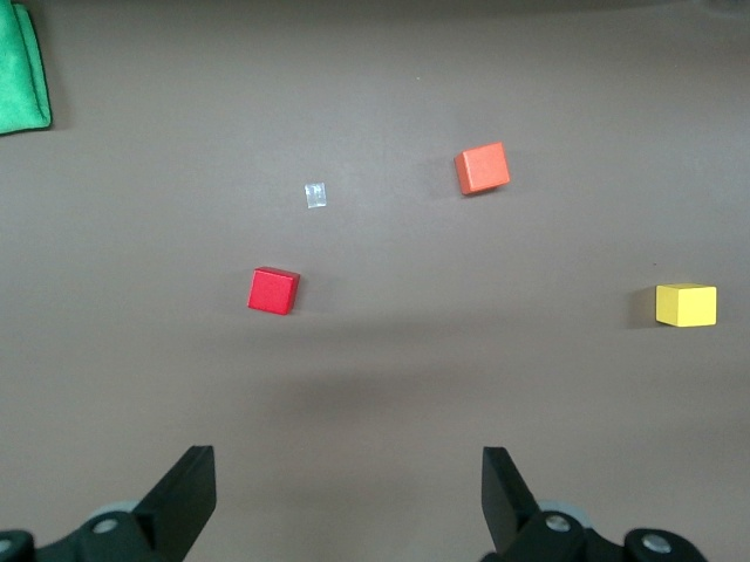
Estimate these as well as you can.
Am I right that the red cube at pixel <274, 289> is wider than 0.14 meters? Yes or no? -> no
Depth of the cloth at pixel <21, 72> from the viewer? -> roughly 0.542 meters
